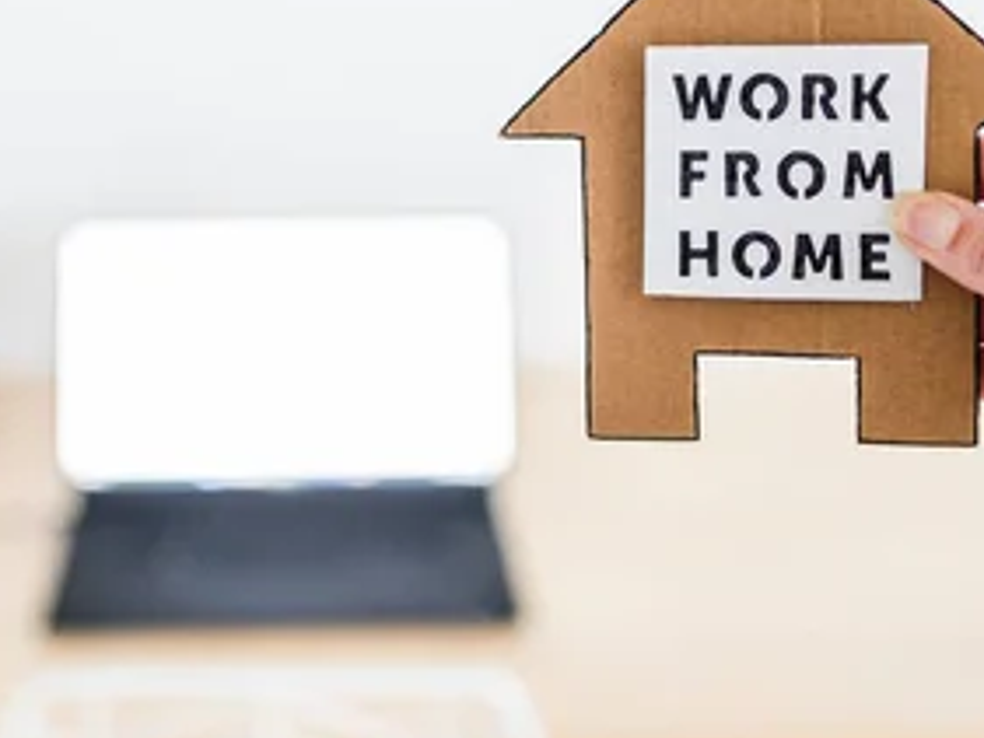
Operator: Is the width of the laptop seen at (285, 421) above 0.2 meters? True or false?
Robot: True.
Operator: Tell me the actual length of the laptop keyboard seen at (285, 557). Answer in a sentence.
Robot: At its longest, the laptop keyboard seen at (285, 557) measures roughly 0.28 meters.
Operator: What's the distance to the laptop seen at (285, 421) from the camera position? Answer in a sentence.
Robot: The distance between the lens and the laptop seen at (285, 421) is 2.06 meters.
